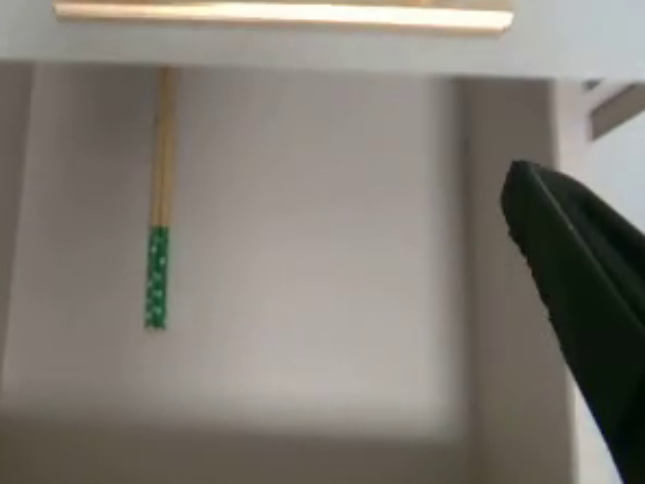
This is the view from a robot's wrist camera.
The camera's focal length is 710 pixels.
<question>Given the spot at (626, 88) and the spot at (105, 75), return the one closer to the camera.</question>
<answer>The spot at (626, 88).</answer>
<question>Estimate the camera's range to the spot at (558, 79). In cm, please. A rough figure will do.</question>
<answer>Around 36 centimetres.</answer>
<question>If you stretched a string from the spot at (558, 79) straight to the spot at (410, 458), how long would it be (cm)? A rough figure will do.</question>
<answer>Around 26 centimetres.</answer>
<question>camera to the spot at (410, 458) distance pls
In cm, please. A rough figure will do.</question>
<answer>Around 49 centimetres.</answer>
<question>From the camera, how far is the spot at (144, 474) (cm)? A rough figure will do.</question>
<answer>Around 47 centimetres.</answer>
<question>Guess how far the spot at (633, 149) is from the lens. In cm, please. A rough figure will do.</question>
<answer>Around 48 centimetres.</answer>
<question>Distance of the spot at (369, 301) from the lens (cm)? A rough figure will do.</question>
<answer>Around 50 centimetres.</answer>
